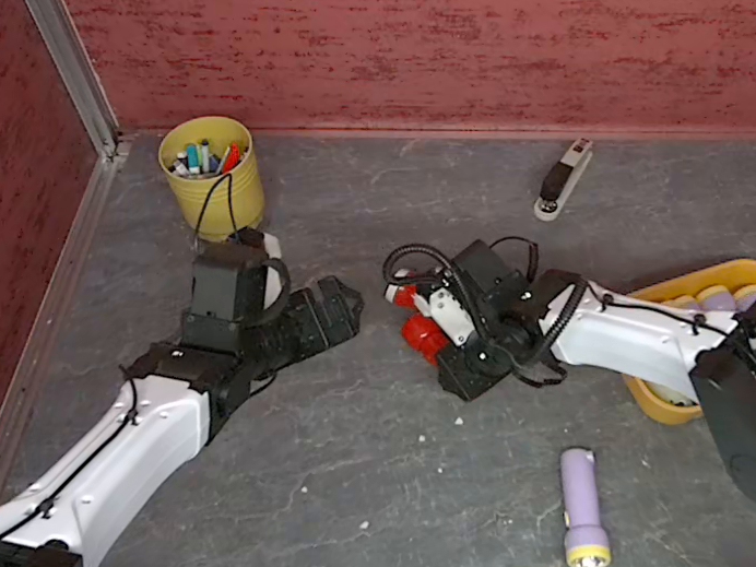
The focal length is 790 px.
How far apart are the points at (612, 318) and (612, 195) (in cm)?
53.9
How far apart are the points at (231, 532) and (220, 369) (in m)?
0.325
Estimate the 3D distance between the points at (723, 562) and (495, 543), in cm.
24.3
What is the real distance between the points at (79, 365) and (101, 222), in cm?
24.6
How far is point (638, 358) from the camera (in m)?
0.622
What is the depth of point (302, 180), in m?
1.181
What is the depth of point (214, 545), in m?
0.847
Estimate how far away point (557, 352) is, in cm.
70.6
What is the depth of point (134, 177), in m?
1.183
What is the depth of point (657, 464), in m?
0.908
